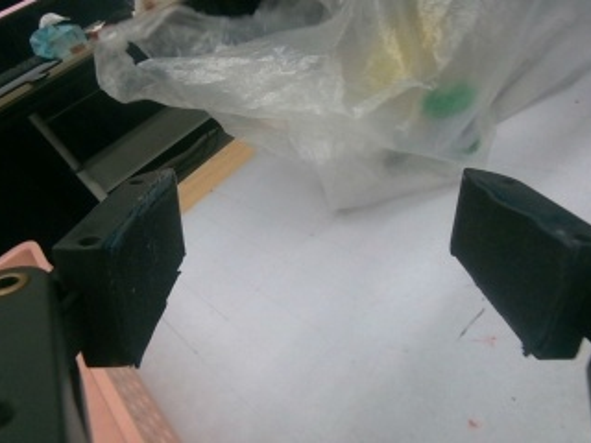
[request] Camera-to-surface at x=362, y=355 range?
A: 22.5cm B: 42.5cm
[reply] A
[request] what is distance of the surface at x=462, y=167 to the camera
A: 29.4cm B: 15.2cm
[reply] A
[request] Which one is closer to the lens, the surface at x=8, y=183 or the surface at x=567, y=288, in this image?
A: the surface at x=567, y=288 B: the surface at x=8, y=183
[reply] A
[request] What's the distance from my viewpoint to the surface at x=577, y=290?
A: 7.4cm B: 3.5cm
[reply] A
